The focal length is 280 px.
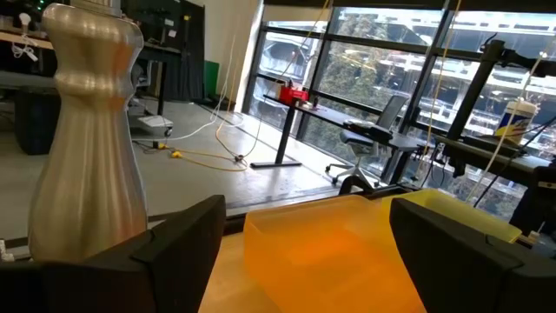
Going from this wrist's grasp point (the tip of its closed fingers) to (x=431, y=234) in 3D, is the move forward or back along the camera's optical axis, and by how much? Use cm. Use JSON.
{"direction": "back", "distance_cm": 2.9}

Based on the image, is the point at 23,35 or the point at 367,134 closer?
the point at 367,134

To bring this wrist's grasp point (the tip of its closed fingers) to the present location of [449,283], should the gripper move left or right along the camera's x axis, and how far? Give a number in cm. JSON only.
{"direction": "right", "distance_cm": 3.4}

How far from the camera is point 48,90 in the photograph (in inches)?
82.34

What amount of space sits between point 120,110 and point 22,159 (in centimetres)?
251.0

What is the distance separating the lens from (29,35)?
2.415 meters

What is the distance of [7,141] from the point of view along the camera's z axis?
214.1 centimetres

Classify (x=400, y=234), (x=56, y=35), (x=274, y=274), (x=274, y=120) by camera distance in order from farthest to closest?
(x=274, y=120) → (x=274, y=274) → (x=56, y=35) → (x=400, y=234)

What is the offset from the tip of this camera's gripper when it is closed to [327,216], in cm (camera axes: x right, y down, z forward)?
(6.6, 7.4, 35.0)

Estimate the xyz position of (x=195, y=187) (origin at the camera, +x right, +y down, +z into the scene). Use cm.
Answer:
(-68.5, 22.4, 225.2)

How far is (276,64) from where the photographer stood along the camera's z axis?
467.5 cm

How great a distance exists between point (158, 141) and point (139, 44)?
9.984 feet

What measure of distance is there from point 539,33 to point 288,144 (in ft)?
8.786

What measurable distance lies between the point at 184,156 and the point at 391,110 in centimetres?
194.8

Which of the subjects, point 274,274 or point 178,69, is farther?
point 178,69

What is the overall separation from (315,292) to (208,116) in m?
4.417

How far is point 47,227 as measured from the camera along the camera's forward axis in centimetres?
13.8

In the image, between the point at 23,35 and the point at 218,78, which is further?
the point at 218,78

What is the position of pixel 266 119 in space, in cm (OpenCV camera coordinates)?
(-23.9, -66.5, 471.2)

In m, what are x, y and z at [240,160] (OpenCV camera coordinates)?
(-0.436, 0.012, 3.043)

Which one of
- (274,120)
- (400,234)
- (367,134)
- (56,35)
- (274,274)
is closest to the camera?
(400,234)

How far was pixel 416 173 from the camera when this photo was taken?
2.434 metres

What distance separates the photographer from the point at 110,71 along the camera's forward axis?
0.133m

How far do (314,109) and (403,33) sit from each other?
5.754ft

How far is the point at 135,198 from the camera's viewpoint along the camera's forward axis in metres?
0.159

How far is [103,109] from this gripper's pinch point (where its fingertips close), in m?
0.110

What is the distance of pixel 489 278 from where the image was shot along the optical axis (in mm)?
61
